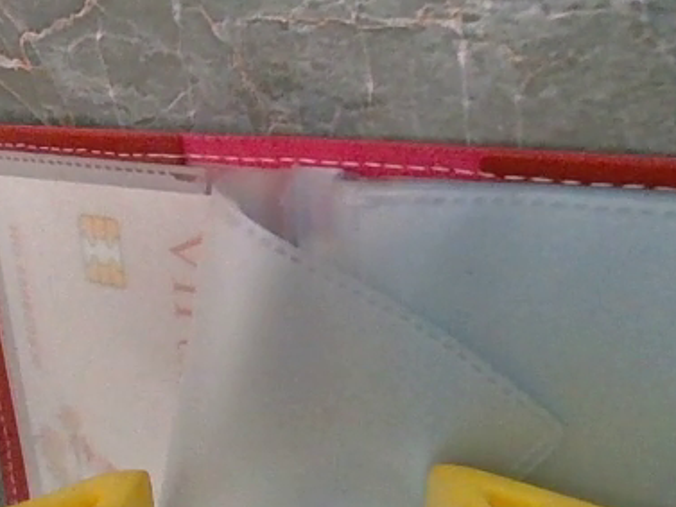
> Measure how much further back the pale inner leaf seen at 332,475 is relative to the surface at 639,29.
2.5 centimeters.
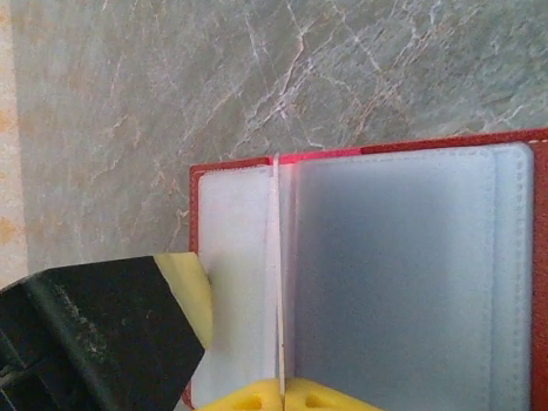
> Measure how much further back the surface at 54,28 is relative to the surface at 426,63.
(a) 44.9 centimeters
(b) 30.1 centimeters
b
